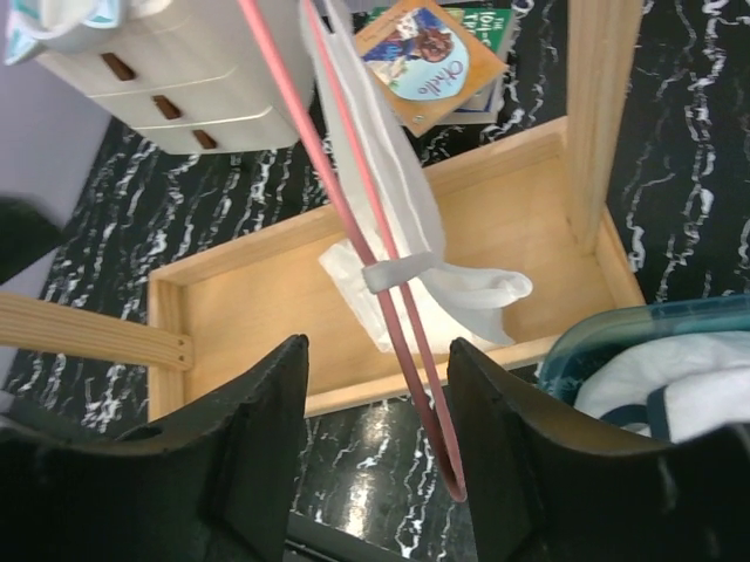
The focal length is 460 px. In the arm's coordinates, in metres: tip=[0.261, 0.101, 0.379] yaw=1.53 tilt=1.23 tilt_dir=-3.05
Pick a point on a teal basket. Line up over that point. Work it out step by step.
Teal basket: pixel (605, 334)
Where the gripper would land: (504, 414)
Error right in the picture ~ 0.100 m
Error up in the picture ~ 0.061 m
Picture right, in the arm's axes = (cos(yaw), sin(yaw)) = (cos(1.53), sin(1.53)) = (0.041, 0.999)
Picture up, in the arm's axes = (-sin(yaw), cos(yaw)) = (-0.999, 0.041)
Move = error right * picture right + error up * picture up = 0.100 * (0.041, 0.999) + 0.061 * (-0.999, 0.041) = (-0.057, 0.102) m
Target = tip + move = (0.261, 0.101) + (-0.057, 0.102) = (0.204, 0.203) m
Distance to move = sqrt((-0.057)**2 + 0.102**2) = 0.117 m
Lined up to begin with (within 0.02 m)? 0.117 >= 0.02, so no
